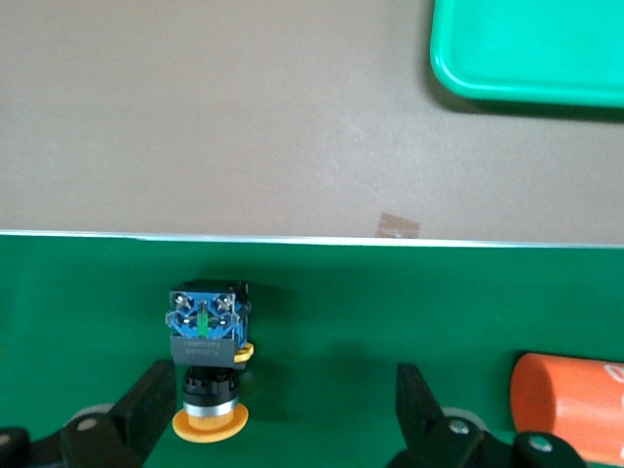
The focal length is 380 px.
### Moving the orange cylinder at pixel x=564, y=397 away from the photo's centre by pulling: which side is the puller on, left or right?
Right

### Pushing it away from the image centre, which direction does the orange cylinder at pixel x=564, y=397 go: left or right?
Right

